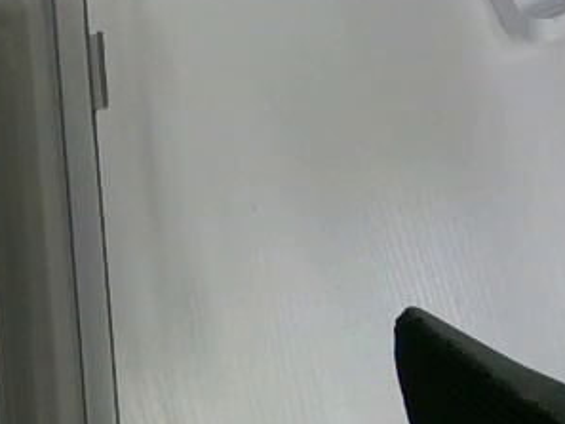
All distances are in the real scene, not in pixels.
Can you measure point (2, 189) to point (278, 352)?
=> 178 mm
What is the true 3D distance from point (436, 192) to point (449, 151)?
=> 26 mm
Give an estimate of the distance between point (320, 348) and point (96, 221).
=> 165 mm
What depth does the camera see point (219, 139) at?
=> 422 mm
